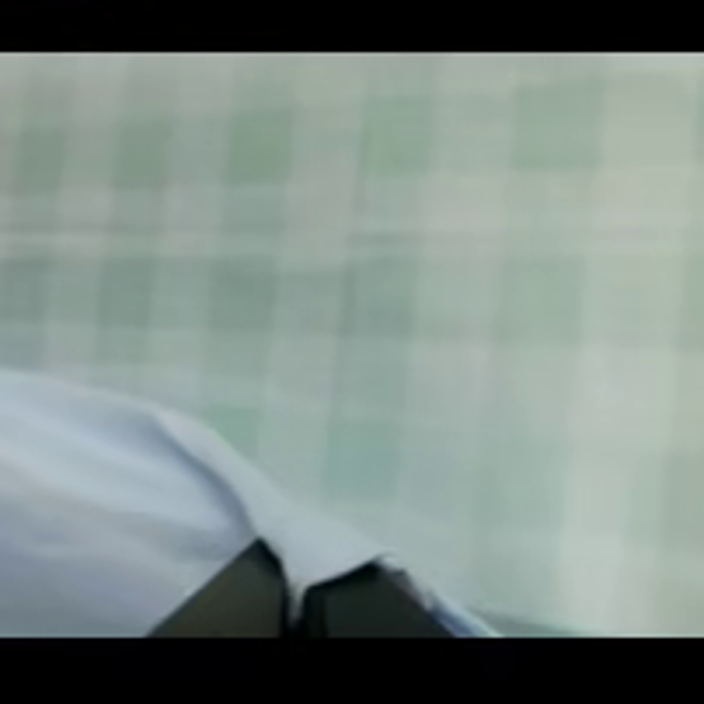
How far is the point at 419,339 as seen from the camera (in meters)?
0.404

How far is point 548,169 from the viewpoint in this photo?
0.387 metres

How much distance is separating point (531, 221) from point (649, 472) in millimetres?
127

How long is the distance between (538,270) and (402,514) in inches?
5.29

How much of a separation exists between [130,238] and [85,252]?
0.115 feet

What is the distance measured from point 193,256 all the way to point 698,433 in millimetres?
276

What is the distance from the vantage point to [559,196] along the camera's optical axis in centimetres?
38.4

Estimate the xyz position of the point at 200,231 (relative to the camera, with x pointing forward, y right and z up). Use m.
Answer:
(0.456, -0.087, 0.069)

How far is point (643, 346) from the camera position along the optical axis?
0.364m

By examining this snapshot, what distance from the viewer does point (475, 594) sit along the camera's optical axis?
37.6cm

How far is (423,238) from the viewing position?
1.337ft

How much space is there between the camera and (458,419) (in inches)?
15.40

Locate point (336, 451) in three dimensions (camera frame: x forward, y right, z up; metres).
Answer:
(0.413, -0.008, -0.052)

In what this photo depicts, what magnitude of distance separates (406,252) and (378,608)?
28.7cm

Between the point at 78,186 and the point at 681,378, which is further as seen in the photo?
the point at 78,186

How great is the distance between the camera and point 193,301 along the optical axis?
45.5 cm

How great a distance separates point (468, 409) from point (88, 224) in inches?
10.30

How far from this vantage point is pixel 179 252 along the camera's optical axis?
461mm

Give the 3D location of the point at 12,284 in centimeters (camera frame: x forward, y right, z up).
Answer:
(50.5, -22.0, 4.4)

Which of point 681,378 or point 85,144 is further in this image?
point 85,144
